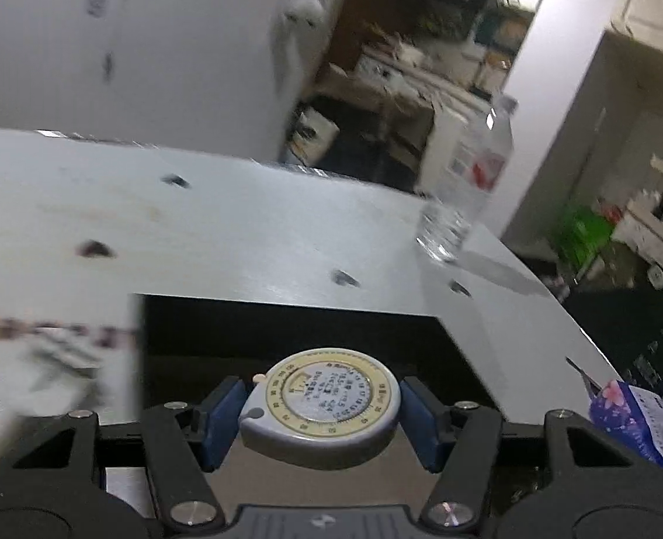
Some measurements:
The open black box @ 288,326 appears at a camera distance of 10 inches.
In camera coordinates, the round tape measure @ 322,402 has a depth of 5 inches.
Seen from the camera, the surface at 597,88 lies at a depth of 60 inches.
